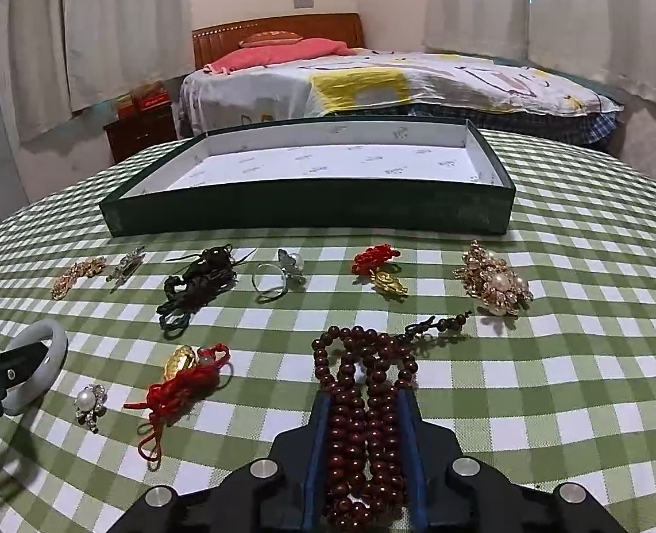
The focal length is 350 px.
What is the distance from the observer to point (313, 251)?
21.7 cm

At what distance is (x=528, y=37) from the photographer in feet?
4.325

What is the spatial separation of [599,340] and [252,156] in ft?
1.273

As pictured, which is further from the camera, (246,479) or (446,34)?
(446,34)

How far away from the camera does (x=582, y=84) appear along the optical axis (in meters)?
1.137

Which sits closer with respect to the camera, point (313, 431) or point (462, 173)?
point (313, 431)

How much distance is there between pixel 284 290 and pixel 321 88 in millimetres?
544

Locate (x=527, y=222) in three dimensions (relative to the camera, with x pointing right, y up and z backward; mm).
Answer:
(144, 36, -228)

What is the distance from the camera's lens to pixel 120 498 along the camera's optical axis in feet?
0.317

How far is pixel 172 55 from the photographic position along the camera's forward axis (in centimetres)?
195.2

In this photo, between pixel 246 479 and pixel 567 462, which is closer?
pixel 246 479

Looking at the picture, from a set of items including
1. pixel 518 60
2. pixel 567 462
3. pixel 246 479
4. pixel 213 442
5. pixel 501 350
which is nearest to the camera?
pixel 246 479

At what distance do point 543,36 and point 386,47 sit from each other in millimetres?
1410

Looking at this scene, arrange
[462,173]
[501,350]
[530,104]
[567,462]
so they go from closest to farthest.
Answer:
[567,462] < [501,350] < [462,173] < [530,104]

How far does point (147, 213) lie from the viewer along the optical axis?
0.259 m

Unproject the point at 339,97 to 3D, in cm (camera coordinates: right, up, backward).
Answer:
(1.5, 32.7, -62.6)

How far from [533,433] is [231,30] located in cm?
280.8

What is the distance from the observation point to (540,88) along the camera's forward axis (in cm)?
96.2

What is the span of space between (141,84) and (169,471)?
260.5cm

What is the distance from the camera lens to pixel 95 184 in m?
0.465

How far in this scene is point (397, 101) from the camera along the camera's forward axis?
675 millimetres

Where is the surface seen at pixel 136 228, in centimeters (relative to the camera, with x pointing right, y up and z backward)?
(-16.5, 3.7, -27.2)

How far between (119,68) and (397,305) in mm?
2613
